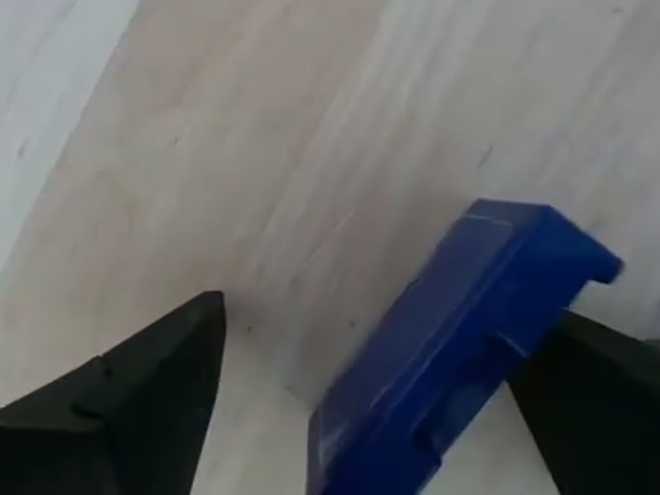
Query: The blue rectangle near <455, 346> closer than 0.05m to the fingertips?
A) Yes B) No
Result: A) Yes
